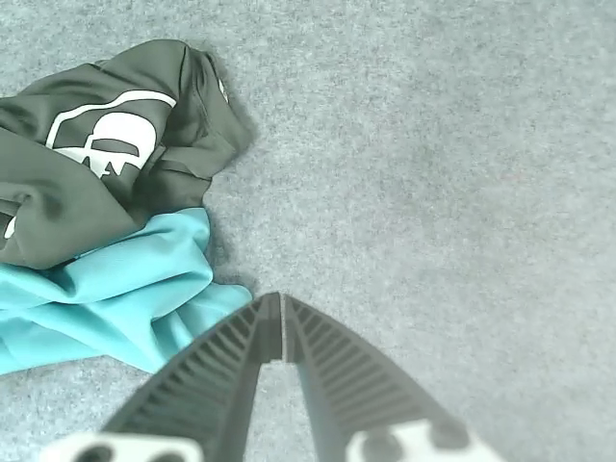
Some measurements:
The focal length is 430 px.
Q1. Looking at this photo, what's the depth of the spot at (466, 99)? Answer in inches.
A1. 11.2 inches

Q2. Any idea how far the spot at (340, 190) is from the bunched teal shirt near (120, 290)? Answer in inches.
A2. 5.9 inches

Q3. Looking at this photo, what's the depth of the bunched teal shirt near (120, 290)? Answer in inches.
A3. 10.1 inches

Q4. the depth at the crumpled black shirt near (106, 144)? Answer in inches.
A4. 10.4 inches

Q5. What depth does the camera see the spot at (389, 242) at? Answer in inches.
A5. 11.1 inches

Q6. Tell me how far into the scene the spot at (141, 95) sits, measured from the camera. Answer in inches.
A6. 10.7 inches

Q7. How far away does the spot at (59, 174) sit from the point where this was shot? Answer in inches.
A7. 10.0 inches

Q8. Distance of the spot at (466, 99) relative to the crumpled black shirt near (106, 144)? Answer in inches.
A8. 9.0 inches

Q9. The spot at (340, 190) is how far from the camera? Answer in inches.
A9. 11.4 inches

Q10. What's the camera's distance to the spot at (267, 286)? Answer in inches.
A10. 11.3 inches

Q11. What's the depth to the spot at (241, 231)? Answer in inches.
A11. 11.6 inches

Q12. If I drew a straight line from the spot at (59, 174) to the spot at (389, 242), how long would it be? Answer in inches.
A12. 8.0 inches

